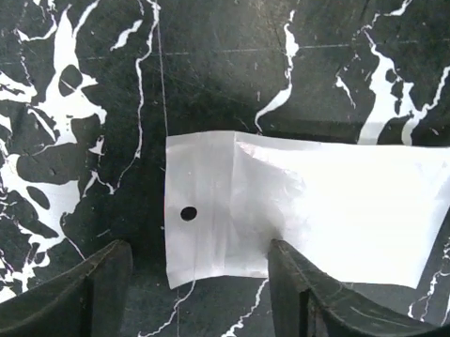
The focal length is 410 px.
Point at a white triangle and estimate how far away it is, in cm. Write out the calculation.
Location: (308, 211)
Edges: (164, 209), (447, 209)
Span in the image = 447 − 164 = 283 px
Actual span ≈ 10.3 cm
Distance = focal length × actual span / span in the image = 410 × 10.3 / 283 = 14.9 cm
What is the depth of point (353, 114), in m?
0.13
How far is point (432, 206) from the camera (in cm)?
14.7
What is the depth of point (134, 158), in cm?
13.7
